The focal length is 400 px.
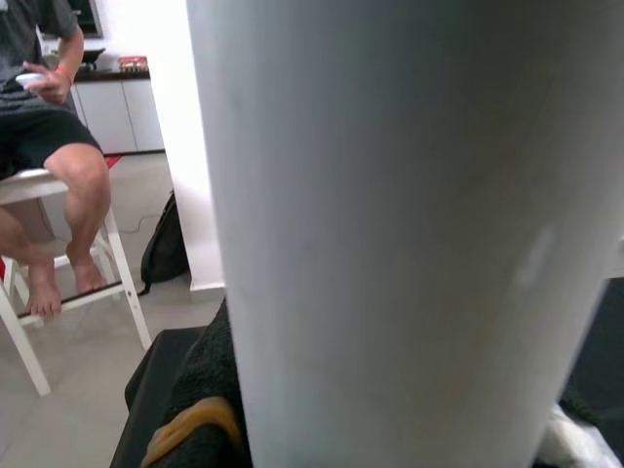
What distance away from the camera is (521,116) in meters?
0.03

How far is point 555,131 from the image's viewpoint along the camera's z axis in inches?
1.33

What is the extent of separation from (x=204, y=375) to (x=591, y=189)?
0.06 metres

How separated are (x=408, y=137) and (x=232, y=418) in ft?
0.16

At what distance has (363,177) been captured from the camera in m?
0.04

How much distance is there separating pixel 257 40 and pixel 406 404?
45 millimetres

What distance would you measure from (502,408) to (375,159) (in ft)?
0.12

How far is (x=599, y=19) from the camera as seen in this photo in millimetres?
31

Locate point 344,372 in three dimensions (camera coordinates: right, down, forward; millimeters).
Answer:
(4, 18, 49)

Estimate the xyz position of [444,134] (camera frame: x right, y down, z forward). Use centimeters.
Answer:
(1.2, -0.8, 3.4)

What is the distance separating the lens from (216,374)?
0.214 feet

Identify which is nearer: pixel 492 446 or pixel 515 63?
pixel 515 63

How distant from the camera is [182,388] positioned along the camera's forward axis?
0.07 metres

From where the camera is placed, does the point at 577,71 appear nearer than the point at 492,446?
Yes

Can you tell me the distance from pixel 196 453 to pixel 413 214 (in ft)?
0.15

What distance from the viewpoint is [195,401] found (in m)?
0.06

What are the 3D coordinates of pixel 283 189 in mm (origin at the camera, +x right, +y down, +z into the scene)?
(-3, -4, 40)

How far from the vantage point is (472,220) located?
0.04 m

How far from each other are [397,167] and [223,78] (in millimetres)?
20

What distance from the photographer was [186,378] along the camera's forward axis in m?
0.07
